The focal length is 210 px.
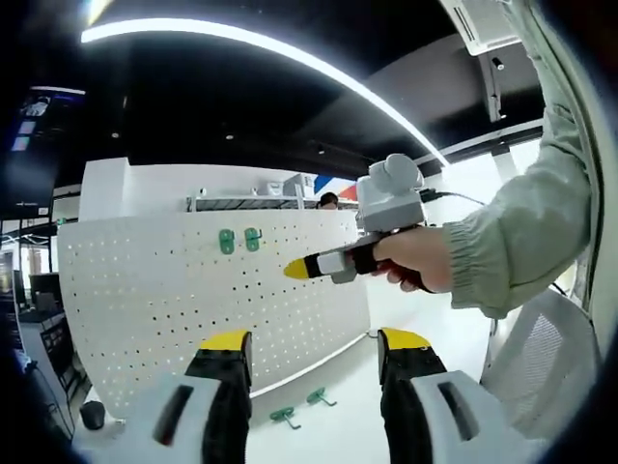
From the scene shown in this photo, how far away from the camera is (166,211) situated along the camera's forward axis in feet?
7.254

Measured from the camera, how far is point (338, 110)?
8.449ft

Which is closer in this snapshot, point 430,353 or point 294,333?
point 430,353

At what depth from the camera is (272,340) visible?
0.363 metres

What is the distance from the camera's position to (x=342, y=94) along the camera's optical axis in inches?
88.14

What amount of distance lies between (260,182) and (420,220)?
10.843 feet

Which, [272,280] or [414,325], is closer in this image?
[272,280]

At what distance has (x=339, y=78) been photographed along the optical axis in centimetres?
148.6

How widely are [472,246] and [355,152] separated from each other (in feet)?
13.695

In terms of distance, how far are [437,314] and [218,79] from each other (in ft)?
8.696

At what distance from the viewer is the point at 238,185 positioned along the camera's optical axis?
2953 mm

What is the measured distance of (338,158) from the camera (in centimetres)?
382.9

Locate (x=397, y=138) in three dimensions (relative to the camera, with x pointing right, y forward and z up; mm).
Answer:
(1690, 3501, 1959)

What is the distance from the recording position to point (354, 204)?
12.742 feet

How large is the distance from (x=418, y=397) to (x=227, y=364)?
0.077 metres

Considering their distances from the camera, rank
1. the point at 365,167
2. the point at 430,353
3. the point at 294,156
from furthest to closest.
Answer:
the point at 365,167 > the point at 294,156 > the point at 430,353

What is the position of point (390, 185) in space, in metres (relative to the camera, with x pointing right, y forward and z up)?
(0.075, 0.182, 0.050)

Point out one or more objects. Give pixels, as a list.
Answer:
- tabletop [338,425]
